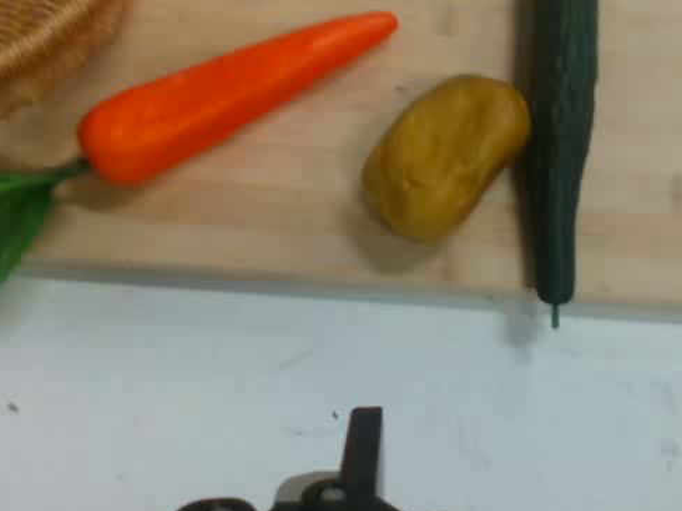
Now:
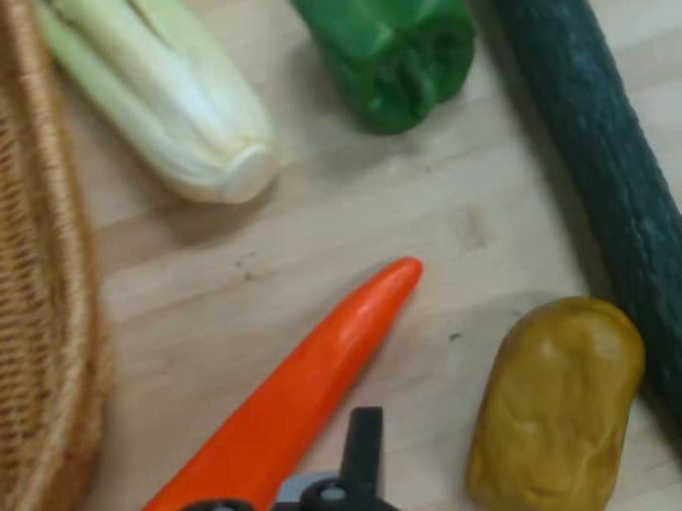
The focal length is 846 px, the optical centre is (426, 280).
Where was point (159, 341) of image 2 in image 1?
[176, 1]
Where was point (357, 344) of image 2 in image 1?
[326, 54]
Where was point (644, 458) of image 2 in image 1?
[499, 222]
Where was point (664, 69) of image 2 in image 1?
out of view
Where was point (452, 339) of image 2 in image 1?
[397, 89]
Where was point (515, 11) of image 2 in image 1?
out of view
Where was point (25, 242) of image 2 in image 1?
out of view
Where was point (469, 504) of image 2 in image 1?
[359, 203]
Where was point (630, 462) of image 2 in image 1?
[486, 220]
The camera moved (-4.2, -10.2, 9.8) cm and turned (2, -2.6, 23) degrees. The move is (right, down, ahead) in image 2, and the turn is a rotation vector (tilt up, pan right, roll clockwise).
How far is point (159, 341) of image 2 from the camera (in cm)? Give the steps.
Match in image 1: (176, 1)
Lens distortion: small
Corrected for the turn = (176, 1) rotated by (-2, 2.6, -23) degrees = (137, 145)
Parallax in y = 145 − 341 = -196 px
Pixels from centre = 145 − 280 = -135 px
Depth = (focal length × move down − pixels from centre × move ahead) / parallax = (846 × (-10.2) − (-135) × 9.8) / (-196) = (-8629.2 − (-1323)) / (-196) = -7306.2 / (-196) = 37.3 cm
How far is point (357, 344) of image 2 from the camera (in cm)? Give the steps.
Match in image 1: (326, 54)
Lens distortion: small
Corrected for the turn = (326, 54) rotated by (-2, 2.6, -23) degrees = (291, 134)
Parallax in y = 134 − 344 = -210 px
Pixels from centre = 134 − 280 = -146 px
Depth = (focal length × move down − pixels from centre × move ahead) / parallax = (846 × (-10.2) − (-146) × 9.8) / (-210) = (-8629.2 − (-1430.8)) / (-210) = -7198.4 / (-210) = 34.3 cm
